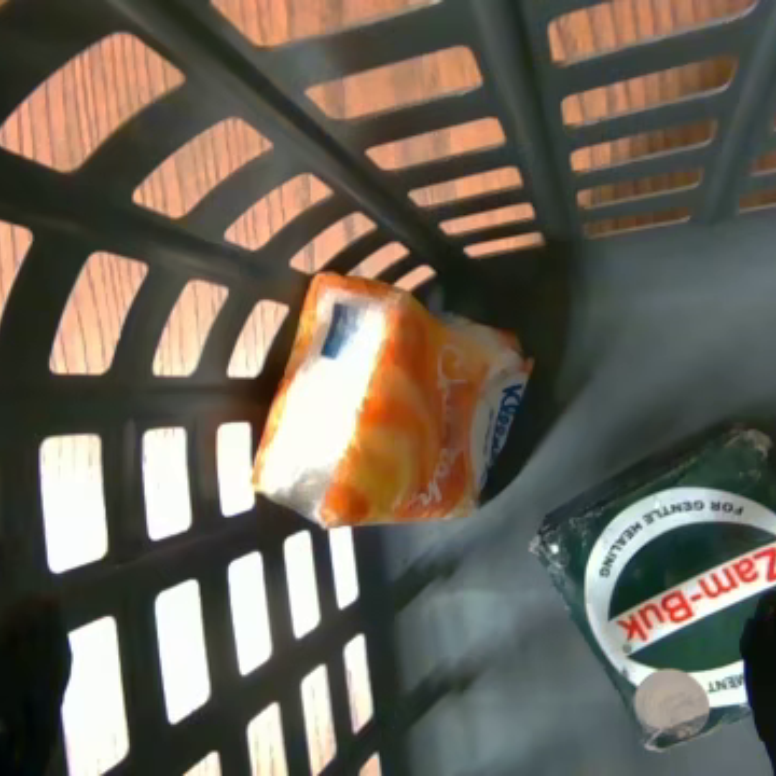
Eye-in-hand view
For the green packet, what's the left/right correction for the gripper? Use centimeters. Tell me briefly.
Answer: About 7.2 cm right.
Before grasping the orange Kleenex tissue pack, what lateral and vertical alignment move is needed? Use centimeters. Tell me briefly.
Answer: I'd say 0.1 cm right and 0.7 cm up.
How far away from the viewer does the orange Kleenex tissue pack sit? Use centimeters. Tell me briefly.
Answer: Somewhere near 14.9 cm.
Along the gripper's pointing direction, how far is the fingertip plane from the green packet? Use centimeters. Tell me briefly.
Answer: 6.9 cm in the pointing direction.
